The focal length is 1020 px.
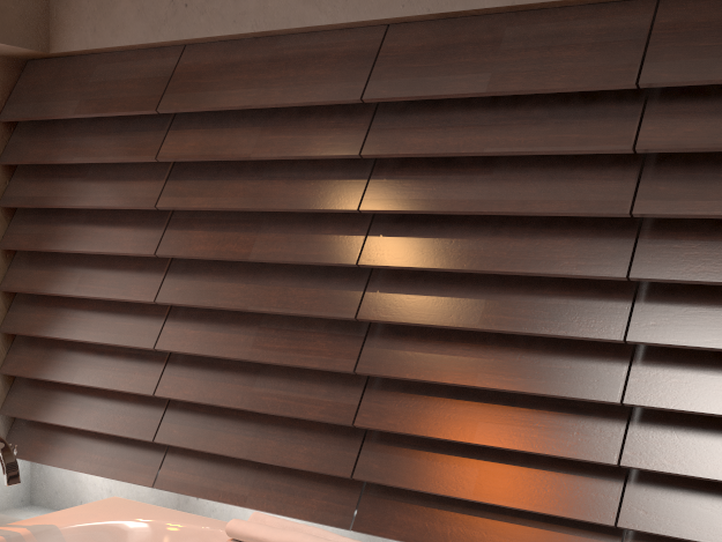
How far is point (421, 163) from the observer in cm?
354

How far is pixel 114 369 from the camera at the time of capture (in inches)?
171

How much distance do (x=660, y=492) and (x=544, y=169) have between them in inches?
42.1

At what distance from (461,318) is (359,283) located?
18.0 inches

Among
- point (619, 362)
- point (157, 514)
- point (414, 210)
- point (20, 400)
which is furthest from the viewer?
point (20, 400)

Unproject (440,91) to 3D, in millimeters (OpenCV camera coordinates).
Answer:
(263, -587, 3395)

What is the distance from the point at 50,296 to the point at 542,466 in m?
2.46

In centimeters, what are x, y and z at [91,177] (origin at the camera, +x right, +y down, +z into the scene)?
(-115, -40, 444)

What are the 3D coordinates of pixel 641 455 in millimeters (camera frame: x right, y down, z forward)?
(845, 556, 3033)

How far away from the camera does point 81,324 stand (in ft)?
14.6

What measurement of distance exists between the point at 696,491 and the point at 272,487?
5.29ft

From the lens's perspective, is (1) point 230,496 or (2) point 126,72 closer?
(1) point 230,496

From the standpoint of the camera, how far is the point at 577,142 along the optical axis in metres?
3.14

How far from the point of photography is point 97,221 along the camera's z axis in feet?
14.5

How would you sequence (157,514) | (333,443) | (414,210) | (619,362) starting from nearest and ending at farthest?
(157,514), (619,362), (414,210), (333,443)

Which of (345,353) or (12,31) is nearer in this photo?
(345,353)

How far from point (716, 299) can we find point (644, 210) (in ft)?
1.10

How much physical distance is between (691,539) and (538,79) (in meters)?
1.47

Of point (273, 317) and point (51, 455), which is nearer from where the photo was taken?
point (273, 317)

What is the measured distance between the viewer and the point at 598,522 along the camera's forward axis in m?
3.09

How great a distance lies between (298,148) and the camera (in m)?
3.74

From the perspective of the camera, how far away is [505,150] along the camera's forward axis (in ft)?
10.7

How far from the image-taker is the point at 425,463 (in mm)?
3492
